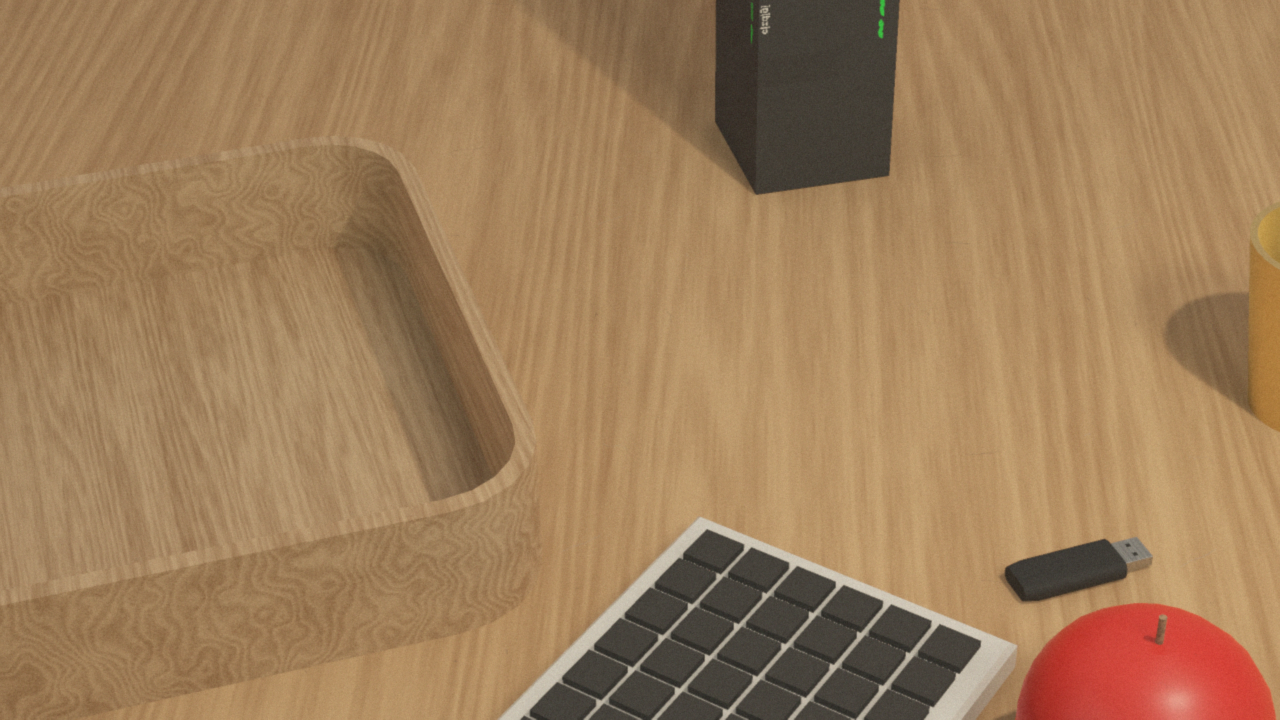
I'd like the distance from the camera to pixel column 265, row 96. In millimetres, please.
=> 1132
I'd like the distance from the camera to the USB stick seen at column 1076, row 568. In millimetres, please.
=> 822
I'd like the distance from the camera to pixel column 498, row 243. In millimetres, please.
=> 1018
